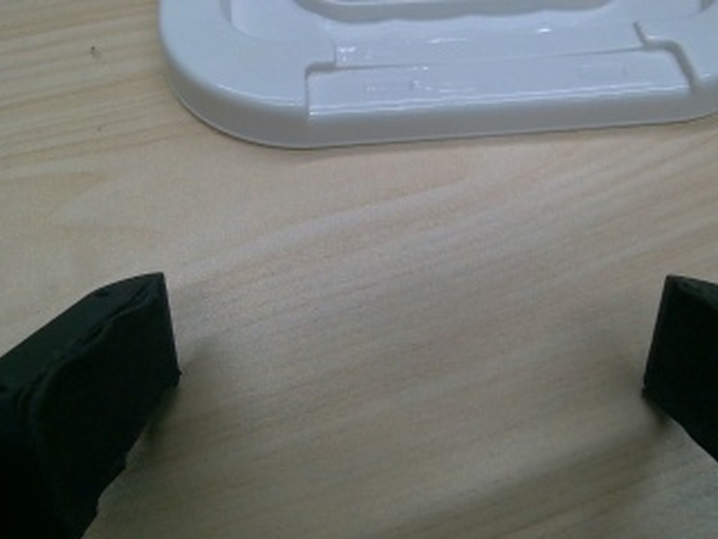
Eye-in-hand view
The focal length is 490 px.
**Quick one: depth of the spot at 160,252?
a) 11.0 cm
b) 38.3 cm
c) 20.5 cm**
a) 11.0 cm

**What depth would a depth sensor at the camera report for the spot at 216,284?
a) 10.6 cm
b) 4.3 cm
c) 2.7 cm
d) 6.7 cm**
a) 10.6 cm

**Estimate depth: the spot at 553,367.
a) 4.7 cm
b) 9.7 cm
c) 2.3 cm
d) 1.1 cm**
b) 9.7 cm

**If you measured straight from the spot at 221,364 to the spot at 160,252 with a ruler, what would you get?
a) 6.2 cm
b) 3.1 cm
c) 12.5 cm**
b) 3.1 cm

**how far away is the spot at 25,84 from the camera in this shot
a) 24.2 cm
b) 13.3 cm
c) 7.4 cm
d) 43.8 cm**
b) 13.3 cm

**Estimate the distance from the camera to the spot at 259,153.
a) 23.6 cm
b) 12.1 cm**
b) 12.1 cm

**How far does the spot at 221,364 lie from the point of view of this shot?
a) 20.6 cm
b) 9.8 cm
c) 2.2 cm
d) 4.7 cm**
b) 9.8 cm

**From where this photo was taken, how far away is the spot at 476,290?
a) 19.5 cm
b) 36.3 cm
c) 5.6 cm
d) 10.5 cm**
d) 10.5 cm

